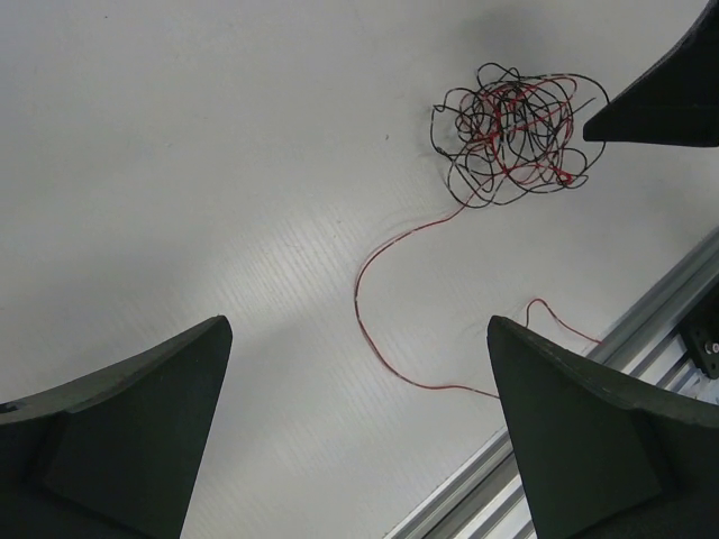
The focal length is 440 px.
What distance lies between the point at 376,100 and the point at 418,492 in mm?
297

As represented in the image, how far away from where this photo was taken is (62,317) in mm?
252

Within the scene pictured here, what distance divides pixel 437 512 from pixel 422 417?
0.076 metres

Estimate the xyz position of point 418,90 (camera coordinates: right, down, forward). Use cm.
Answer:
(5.5, -15.0, 33.6)

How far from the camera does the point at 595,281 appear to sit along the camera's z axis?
1.283ft

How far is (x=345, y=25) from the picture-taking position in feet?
1.045

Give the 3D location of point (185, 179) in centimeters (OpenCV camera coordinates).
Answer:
(-10.4, -6.6, 27.7)

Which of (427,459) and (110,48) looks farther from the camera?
(427,459)

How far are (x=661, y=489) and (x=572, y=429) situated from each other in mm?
27

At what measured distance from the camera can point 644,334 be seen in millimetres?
411

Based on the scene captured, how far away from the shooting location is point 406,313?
325 millimetres

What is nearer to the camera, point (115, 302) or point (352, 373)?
point (115, 302)

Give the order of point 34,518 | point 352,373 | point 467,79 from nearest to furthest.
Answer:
point 34,518 < point 352,373 < point 467,79

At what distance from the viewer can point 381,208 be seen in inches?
12.66

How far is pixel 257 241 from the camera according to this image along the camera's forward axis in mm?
291

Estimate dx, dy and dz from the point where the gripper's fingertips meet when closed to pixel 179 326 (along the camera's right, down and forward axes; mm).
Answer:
(-104, 11, 123)

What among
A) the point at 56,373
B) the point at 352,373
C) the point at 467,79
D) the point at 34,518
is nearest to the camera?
the point at 34,518

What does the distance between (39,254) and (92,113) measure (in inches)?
3.52

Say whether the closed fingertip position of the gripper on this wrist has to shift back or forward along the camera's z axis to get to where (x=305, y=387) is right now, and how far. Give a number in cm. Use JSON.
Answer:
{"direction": "forward", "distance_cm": 14.9}

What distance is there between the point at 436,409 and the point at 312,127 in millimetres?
228

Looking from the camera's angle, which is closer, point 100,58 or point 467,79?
point 100,58

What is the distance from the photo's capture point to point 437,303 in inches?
13.16

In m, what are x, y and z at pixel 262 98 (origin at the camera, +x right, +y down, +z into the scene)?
(-0.059, -0.126, 0.295)

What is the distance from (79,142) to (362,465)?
0.916ft

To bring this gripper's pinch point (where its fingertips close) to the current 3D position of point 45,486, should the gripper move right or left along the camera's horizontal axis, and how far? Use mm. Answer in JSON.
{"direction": "left", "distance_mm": 43}

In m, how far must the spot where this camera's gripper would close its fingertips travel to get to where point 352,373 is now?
0.167

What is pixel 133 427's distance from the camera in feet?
0.290
